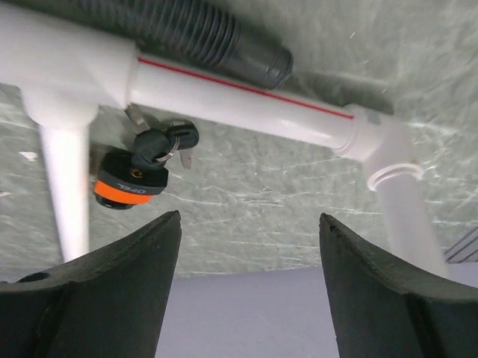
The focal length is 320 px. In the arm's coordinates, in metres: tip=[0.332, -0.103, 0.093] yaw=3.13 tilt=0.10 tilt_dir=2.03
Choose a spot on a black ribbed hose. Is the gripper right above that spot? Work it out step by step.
Black ribbed hose: at (187, 25)
Going straight down, the gripper lands at: (248, 129)
Error right in the image ~ -0.023 m
Error up in the image ~ 0.058 m
Image right, in the arm's axes = (cos(yaw), sin(yaw)) = (cos(3.13), sin(3.13)) = (-1.000, 0.012)
Image up, in the arm's axes = (-sin(yaw), cos(yaw)) = (-0.012, -1.000)
Move = error right * image right + error up * image up = -0.023 * (-1.000, 0.012) + 0.058 * (-0.012, -1.000) = (0.022, -0.058) m
Target = tip + move = (0.332, -0.103) + (0.022, -0.058) = (0.354, -0.161) m
Length of the move = sqrt(0.022**2 + (-0.058)**2) = 0.062 m
Lined up (within 0.02 m)? 0.062 >= 0.02, so no
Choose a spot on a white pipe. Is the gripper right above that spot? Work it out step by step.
White pipe: at (172, 87)
Going straight down, the gripper lands at: (248, 129)
Error right in the image ~ -0.035 m
Error up in the image ~ 0.030 m
Image right, in the arm's axes = (cos(yaw), sin(yaw)) = (cos(3.13), sin(3.13)) = (-1.000, 0.012)
Image up, in the arm's axes = (-sin(yaw), cos(yaw)) = (-0.012, -1.000)
Move = error right * image right + error up * image up = -0.035 * (-1.000, 0.012) + 0.030 * (-0.012, -1.000) = (0.035, -0.030) m
Target = tip + move = (0.332, -0.103) + (0.035, -0.030) = (0.367, -0.133) m
Length of the move = sqrt(0.035**2 + (-0.030)**2) = 0.046 m
Lined up (within 0.02 m)? 0.046 >= 0.02, so no
